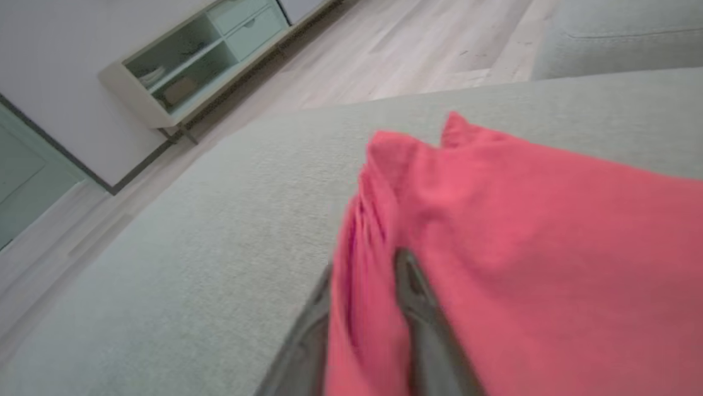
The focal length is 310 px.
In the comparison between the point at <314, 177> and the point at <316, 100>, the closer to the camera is the point at <314, 177>.
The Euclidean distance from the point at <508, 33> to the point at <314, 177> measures 124 cm.
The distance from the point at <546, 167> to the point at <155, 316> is 27 cm.
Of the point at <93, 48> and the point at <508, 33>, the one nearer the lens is the point at <508, 33>.
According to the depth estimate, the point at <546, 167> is 14 cm from the camera.
